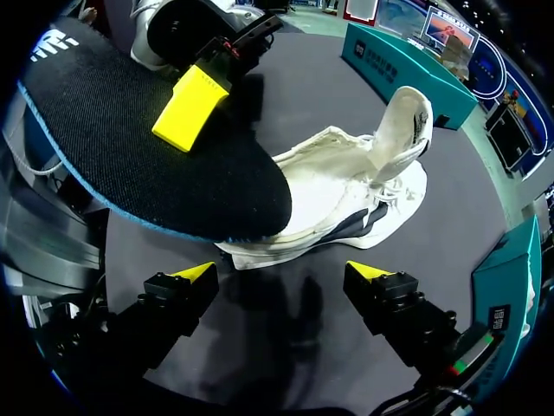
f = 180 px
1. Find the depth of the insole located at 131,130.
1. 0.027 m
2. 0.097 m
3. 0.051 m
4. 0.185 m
3
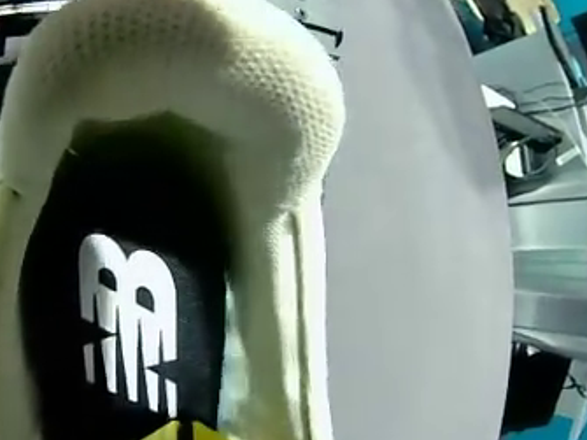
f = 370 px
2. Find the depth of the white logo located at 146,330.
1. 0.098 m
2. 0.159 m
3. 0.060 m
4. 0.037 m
1
